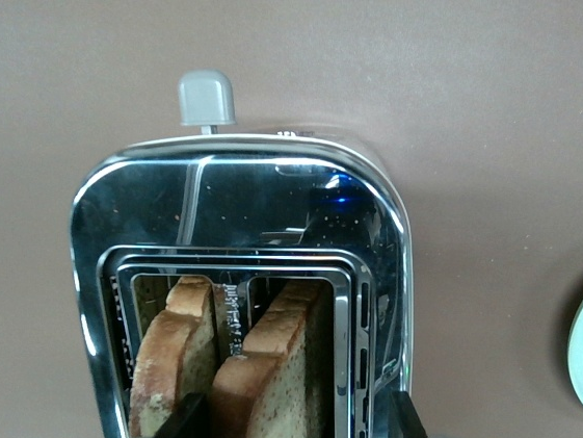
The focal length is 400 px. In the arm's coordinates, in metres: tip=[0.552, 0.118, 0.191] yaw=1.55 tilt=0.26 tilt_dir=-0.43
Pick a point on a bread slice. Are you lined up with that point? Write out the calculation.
Bread slice: at (270, 400)
Going straight down, the gripper lands at: (298, 405)
Gap right in the image: about -0.007 m
Gap up in the image: about 0.014 m
Image right, in the arm's axes = (cos(yaw), sin(yaw)) = (cos(1.55), sin(1.55)) = (0.021, 1.000)
Image up, in the arm's axes = (-sin(yaw), cos(yaw)) = (-1.000, 0.021)
Move = gap right * image right + gap up * image up = -0.007 * (0.021, 1.000) + 0.014 * (-1.000, 0.021) = (-0.014, -0.007) m
New position = tip + move = (0.552, 0.118) + (-0.014, -0.007) = (0.538, 0.111) m
Distance to move = sqrt((-0.014)^2 + (-0.007)^2) = 0.016 m
Lined up (within 0.02 m)? 0.016 < 0.02, so yes
